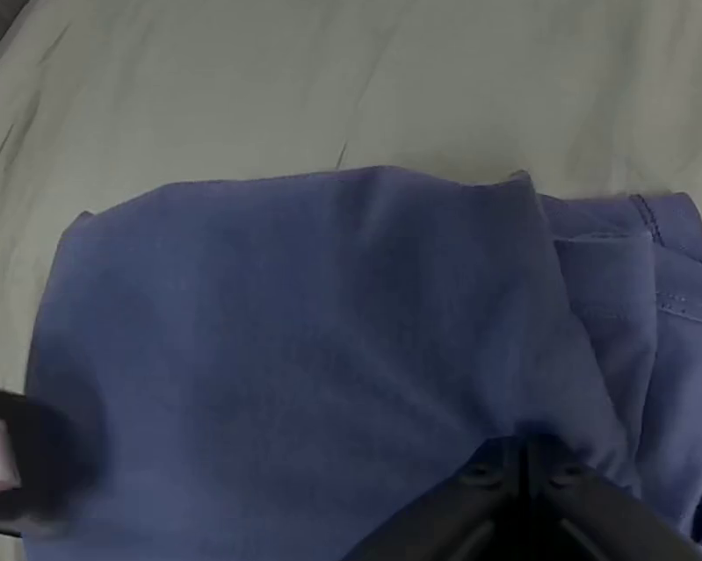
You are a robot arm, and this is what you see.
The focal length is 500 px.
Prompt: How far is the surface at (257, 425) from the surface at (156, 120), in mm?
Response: ~197 mm

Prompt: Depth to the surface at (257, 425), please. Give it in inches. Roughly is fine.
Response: ~7 in

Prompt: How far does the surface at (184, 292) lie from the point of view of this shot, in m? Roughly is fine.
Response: ~0.19 m

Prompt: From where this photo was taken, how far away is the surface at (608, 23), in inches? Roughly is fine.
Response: ~6 in

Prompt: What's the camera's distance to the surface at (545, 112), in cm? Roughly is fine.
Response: ~16 cm

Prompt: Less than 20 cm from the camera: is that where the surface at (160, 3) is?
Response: No

